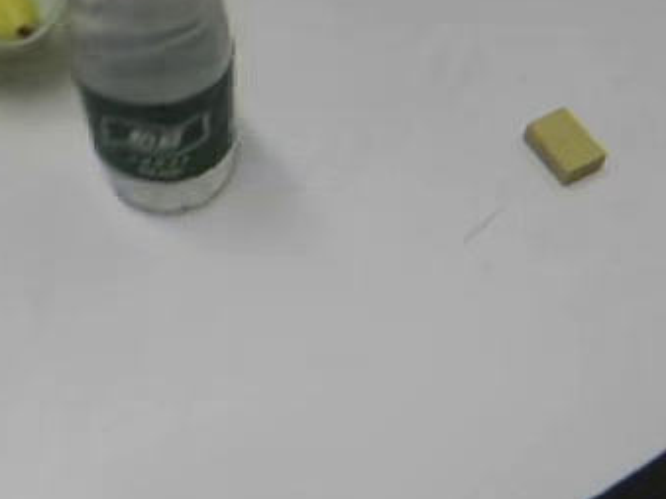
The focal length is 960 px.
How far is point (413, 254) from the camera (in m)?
0.43
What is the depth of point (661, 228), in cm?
43.0
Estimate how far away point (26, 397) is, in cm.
39.8
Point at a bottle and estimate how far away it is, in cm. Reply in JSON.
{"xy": [152, 36], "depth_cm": 34.2}
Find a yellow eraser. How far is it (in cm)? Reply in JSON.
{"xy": [556, 134], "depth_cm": 44.1}
